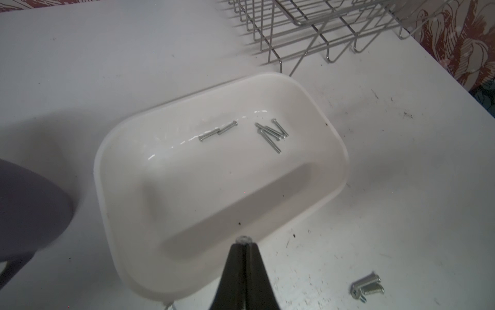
Question: Am I right that the storage box is wider than 150 mm? (yes/no)
Answer: Yes

Question: What's the camera depth reading for the storage box?
Answer: Around 227 mm

